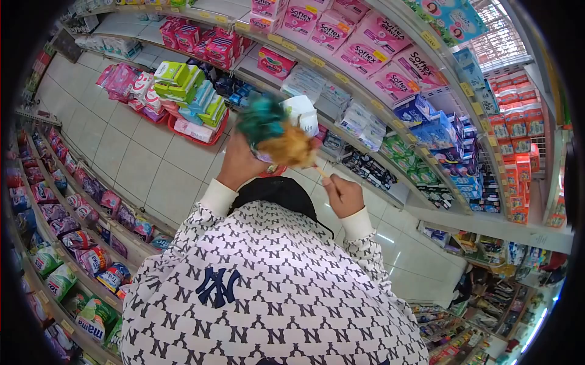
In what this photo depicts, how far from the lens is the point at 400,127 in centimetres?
62.8

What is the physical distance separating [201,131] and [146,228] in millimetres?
707

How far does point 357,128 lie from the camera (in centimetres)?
84.1

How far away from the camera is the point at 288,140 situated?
0.290 m

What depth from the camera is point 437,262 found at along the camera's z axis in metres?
1.751

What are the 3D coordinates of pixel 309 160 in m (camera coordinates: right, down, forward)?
(0.029, -0.042, 0.324)

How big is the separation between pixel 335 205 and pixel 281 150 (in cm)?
16.4

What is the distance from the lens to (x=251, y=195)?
0.483 metres

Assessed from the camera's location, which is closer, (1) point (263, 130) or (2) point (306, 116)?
(1) point (263, 130)

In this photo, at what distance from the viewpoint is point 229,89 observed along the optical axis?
980 millimetres

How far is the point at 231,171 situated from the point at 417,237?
2099 mm

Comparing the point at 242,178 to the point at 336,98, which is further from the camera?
the point at 336,98

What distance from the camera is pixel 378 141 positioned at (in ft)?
2.912

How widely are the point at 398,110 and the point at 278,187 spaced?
52.4 cm

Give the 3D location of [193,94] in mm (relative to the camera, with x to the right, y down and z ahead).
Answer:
(-445, -405, 686)

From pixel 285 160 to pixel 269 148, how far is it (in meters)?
0.033

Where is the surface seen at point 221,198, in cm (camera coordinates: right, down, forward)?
(-13.5, 2.6, 33.8)

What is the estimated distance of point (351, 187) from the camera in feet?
1.219

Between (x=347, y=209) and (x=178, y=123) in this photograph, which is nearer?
(x=347, y=209)

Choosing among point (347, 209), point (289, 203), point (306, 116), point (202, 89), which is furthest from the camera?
point (202, 89)

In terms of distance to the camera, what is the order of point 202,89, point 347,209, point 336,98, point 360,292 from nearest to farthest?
point 360,292, point 347,209, point 202,89, point 336,98

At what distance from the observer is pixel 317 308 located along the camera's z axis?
0.590 ft

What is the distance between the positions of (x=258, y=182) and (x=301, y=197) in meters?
0.120
